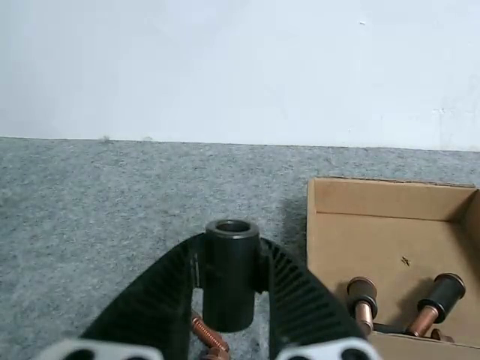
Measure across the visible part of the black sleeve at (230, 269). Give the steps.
Actual size ≈ 4.1 cm
Edge pixels: (230, 219), (230, 332)
Size in the image = 332 - 219 = 113 px
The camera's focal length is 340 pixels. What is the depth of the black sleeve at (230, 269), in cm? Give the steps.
Depth = focal length · actual size / size in the image = 340 · 4.1 / 113 = 12.3 cm
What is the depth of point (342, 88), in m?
0.421
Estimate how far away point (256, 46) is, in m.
0.401
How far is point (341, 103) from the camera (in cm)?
43.1
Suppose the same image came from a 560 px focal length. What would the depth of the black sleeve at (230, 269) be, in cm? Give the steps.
Depth = focal length · actual size / size in the image = 560 · 4.1 / 113 = 20.3 cm
